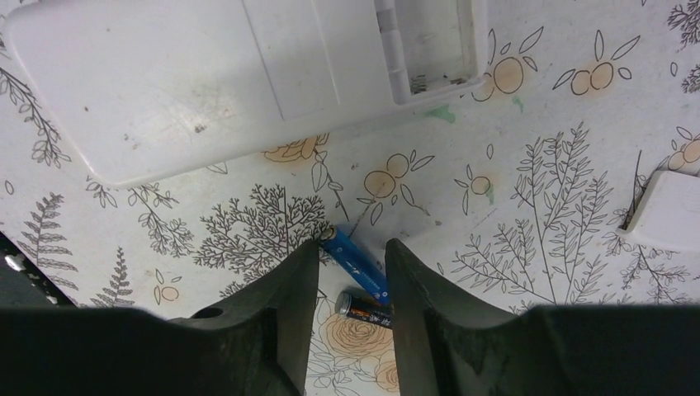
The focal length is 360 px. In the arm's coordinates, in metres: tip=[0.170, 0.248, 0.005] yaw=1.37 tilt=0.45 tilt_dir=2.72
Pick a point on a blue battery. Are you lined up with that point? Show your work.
Blue battery: at (336, 243)
Going straight down, the gripper lands at: (351, 245)
Error right in the image ~ -0.006 m
Error up in the image ~ 0.002 m
Image right, in the arm's axes = (cos(yaw), sin(yaw)) = (cos(1.37), sin(1.37)) = (0.199, 0.980)
Image up, in the arm's axes = (-sin(yaw), cos(yaw)) = (-0.980, 0.199)
Move = error right * image right + error up * image up = -0.006 * (0.199, 0.980) + 0.002 * (-0.980, 0.199) = (-0.003, -0.005) m
New position = tip + move = (0.170, 0.248) + (-0.003, -0.005) = (0.167, 0.243) m
Distance to move = sqrt((-0.003)**2 + (-0.005)**2) = 0.006 m
Lined up (within 0.02 m)? 0.006 < 0.02, so yes
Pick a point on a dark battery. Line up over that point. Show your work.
Dark battery: at (356, 308)
Going straight down, the gripper lands at: (351, 245)
Error right in the image ~ 0.001 m
Error up in the image ~ -0.029 m
Image right, in the arm's axes = (cos(yaw), sin(yaw)) = (cos(1.37), sin(1.37)) = (0.199, 0.980)
Image up, in the arm's axes = (-sin(yaw), cos(yaw)) = (-0.980, 0.199)
Move = error right * image right + error up * image up = 0.001 * (0.199, 0.980) + (-0.029) * (-0.980, 0.199) = (0.029, -0.005) m
New position = tip + move = (0.170, 0.248) + (0.029, -0.005) = (0.199, 0.243) m
Distance to move = sqrt(0.029**2 + (-0.005)**2) = 0.029 m
Lined up before moving (within 0.02 m)? 0.029 >= 0.02, so no
